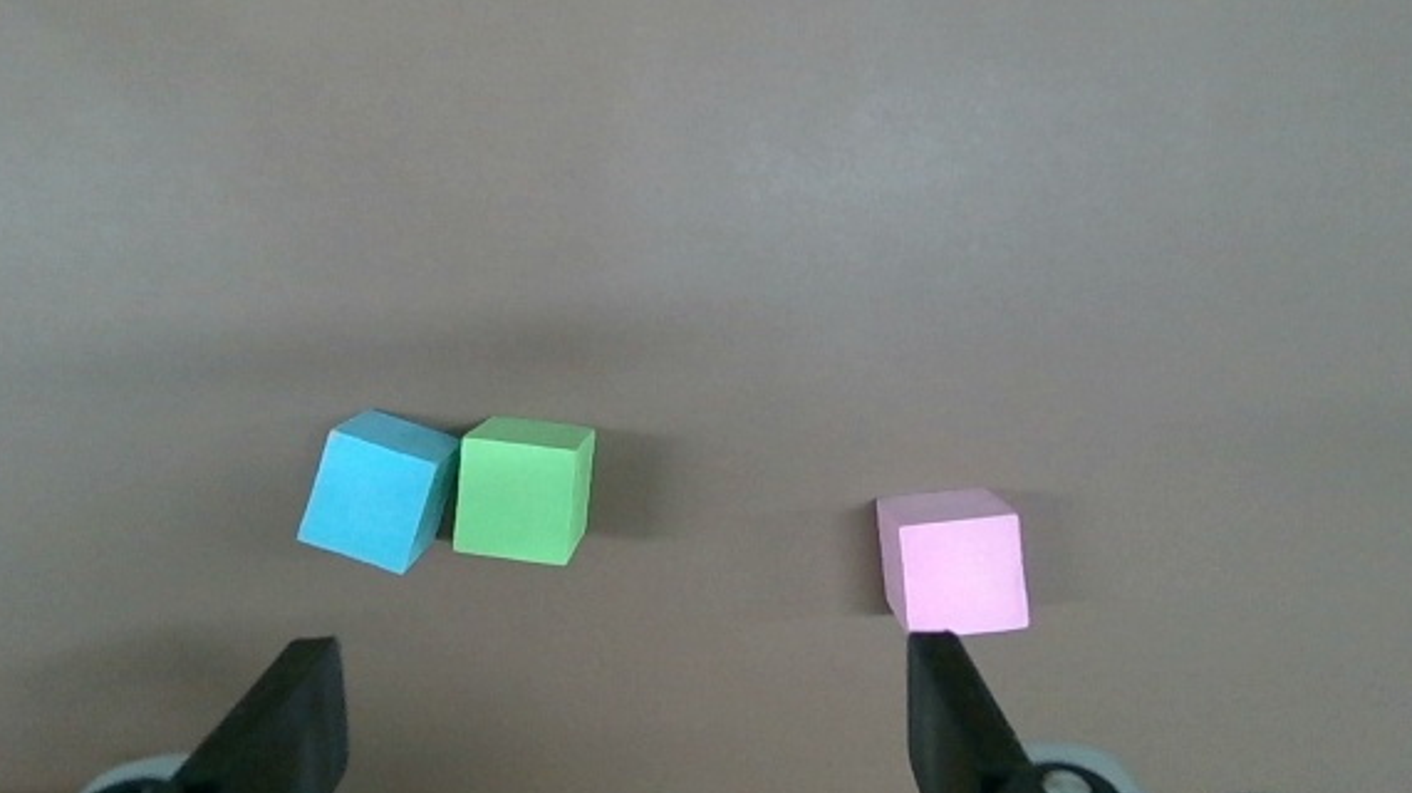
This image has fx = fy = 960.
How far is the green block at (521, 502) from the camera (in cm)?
50.7
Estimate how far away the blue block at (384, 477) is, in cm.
50.6
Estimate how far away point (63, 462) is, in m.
0.55
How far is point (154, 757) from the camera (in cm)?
56.2
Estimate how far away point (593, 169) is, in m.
0.54
